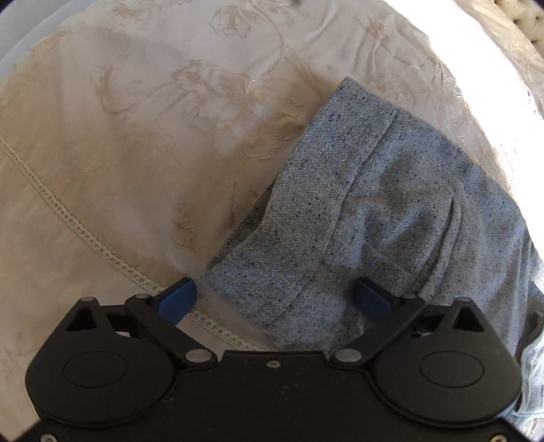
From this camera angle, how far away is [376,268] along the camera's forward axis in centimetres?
12.0

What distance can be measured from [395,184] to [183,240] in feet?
0.367

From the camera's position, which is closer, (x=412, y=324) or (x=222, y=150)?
(x=412, y=324)

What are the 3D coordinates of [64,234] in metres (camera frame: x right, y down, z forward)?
(-0.116, 0.007, 0.105)

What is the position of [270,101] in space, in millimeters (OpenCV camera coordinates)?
(-2, -76, 148)

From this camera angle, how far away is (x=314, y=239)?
116mm

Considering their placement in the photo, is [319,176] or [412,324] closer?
[412,324]

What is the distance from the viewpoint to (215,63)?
0.486ft

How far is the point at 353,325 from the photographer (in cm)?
12.0

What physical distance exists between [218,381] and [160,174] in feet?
0.353

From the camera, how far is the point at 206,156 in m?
0.131

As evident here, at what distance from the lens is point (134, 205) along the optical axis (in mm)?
118

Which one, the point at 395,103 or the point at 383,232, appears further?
the point at 395,103

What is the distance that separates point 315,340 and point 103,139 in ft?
0.543

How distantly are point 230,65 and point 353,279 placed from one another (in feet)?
0.513

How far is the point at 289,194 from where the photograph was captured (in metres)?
0.119

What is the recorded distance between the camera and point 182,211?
12.2 centimetres
